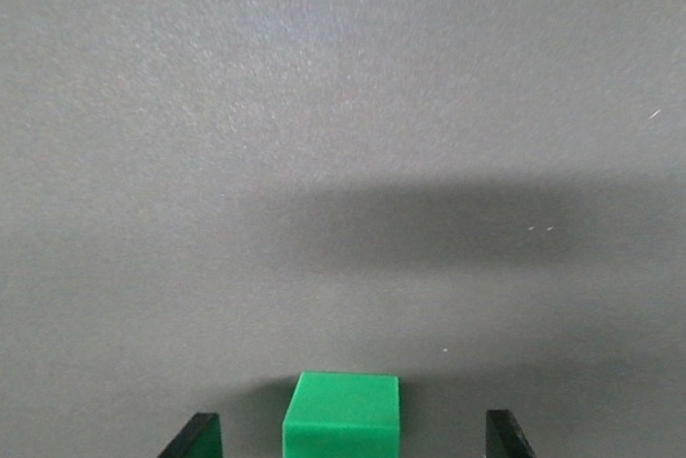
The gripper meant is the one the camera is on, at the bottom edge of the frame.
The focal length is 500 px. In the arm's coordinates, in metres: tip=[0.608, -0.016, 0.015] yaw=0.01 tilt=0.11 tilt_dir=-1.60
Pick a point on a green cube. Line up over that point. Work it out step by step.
Green cube: at (341, 449)
Where the gripper would land: (355, 448)
Error right in the picture ~ -0.004 m
Error up in the picture ~ 0.006 m
Picture right, in the arm's axes = (cos(yaw), sin(yaw)) = (cos(0.01), sin(0.01)) = (1.000, 0.010)
Picture up, in the arm's axes = (-sin(yaw), cos(yaw)) = (-0.010, 1.000)
Move = error right * picture right + error up * picture up = -0.004 * (1.000, 0.010) + 0.006 * (-0.010, 1.000) = (-0.004, 0.006) m
New position = tip + move = (0.608, -0.016) + (-0.004, 0.006) = (0.604, -0.010) m
Length of the move = sqrt((-0.004)**2 + 0.006**2) = 0.007 m
Lined up to begin with (within 0.02 m)? 0.007 < 0.02, so yes
